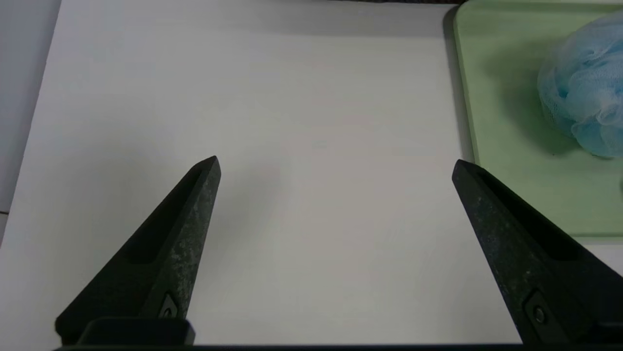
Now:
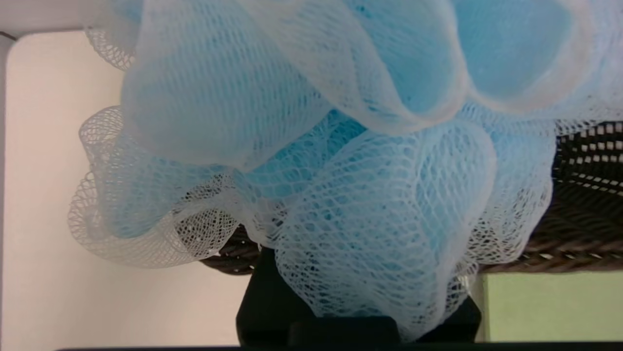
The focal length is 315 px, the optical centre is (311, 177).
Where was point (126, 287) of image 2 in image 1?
[164, 56]
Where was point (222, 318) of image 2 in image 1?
[251, 79]
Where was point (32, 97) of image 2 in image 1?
out of view
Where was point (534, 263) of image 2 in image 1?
out of view
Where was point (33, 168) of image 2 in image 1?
out of view
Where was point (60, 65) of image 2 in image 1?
out of view
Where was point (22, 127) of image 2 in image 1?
out of view
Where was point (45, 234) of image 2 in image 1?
[89, 16]
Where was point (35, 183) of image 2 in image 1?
out of view
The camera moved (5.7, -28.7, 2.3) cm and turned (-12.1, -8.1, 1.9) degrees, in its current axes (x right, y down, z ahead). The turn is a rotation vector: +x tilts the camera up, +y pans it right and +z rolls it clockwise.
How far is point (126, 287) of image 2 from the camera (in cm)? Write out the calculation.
Match in image 1: (164, 56)
Lens distortion: small
Corrected for the turn = (164, 56) rotated by (12.1, 8.1, -1.9) degrees = (198, -14)
Parallax in y = -14 − 287 = -301 px
Pixels from centre = -14 − 177 = -191 px
Depth = (focal length × move down − pixels from centre × move ahead) / parallax = (315 × (-28.7) − (-191) × 2.3) / (-301) = (-9040.5 − (-439.3)) / (-301) = -8601.2 / (-301) = 28.6 cm
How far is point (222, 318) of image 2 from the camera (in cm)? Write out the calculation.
Match in image 1: (251, 79)
Lens distortion: small
Corrected for the turn = (251, 79) rotated by (12.1, 8.1, -1.9) degrees = (288, 4)
Parallax in y = 4 − 318 = -314 px
Pixels from centre = 4 − 177 = -173 px
Depth = (focal length × move down − pixels from centre × move ahead) / parallax = (315 × (-28.7) − (-173) × 2.3) / (-314) = (-9040.5 − (-397.9)) / (-314) = -8642.6 / (-314) = 27.5 cm
